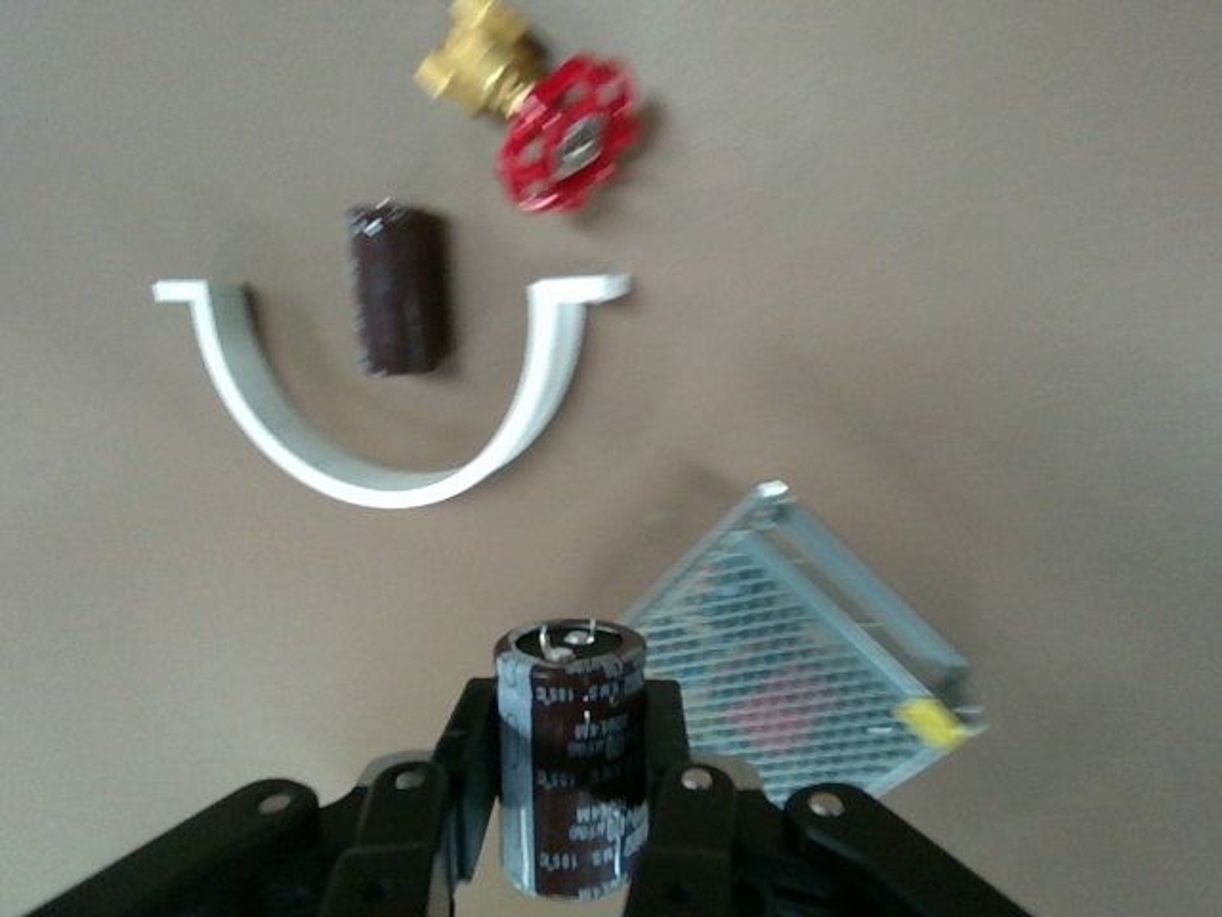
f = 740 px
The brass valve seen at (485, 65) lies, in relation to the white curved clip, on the right side of it in the image.
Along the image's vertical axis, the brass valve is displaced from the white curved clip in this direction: up.
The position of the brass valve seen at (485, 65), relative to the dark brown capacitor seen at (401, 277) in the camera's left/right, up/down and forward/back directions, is 3.7 cm right, 6.1 cm up and 3.3 cm back.
